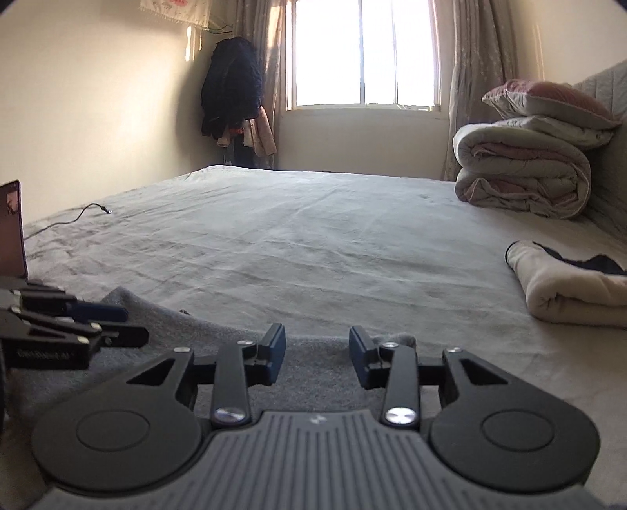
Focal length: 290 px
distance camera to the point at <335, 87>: 232 centimetres
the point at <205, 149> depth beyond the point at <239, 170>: 82 centimetres
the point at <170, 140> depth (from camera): 202 centimetres
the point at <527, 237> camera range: 51 centimetres
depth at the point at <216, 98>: 211 centimetres
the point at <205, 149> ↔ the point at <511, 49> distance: 285 centimetres
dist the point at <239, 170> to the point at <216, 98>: 107 centimetres
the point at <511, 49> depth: 147 centimetres
